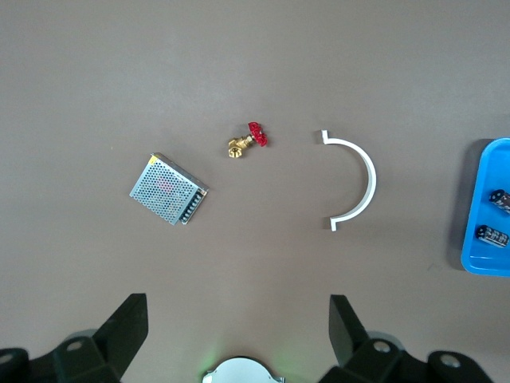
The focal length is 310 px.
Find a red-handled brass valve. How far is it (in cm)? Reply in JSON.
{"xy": [236, 144], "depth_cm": 58.7}
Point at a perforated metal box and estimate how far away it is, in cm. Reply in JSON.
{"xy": [165, 189], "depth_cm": 61.5}
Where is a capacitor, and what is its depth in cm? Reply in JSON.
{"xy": [488, 234], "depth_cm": 58.8}
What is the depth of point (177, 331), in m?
0.720
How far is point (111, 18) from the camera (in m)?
0.588
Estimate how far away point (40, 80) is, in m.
0.624
